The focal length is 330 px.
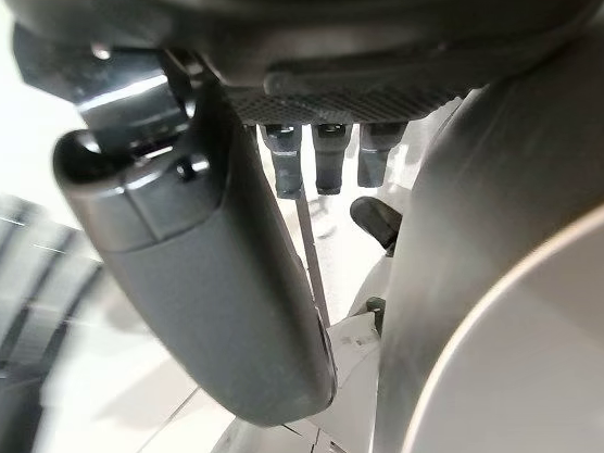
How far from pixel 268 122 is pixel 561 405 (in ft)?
0.321

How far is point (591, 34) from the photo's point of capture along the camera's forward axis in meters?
0.060

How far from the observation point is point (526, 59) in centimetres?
6.2

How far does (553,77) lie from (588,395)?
64 millimetres

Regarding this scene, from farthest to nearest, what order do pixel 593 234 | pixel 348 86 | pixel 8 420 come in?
pixel 8 420, pixel 348 86, pixel 593 234

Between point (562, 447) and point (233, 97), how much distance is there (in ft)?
0.351

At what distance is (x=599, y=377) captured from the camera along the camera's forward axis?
0.063 metres

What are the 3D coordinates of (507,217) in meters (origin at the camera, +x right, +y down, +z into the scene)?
(0.037, -0.001, 0.059)

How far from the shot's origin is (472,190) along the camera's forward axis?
0.070 metres

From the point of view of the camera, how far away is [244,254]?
0.062 metres

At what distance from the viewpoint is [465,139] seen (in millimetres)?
78

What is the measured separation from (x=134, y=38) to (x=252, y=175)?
0.027 metres

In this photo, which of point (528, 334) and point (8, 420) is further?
point (8, 420)

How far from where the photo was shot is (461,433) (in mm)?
67

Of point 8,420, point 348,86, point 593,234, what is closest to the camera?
point 593,234

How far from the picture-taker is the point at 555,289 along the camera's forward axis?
0.052 m

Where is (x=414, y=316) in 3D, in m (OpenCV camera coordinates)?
(0.024, 0.019, 0.069)

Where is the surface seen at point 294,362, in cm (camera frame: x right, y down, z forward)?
(-0.2, 3.4, 7.9)

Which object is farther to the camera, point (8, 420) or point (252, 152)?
point (8, 420)

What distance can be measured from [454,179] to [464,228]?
0.015 m

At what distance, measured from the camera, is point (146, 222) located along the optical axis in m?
0.055

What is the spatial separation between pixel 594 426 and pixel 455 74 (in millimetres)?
80
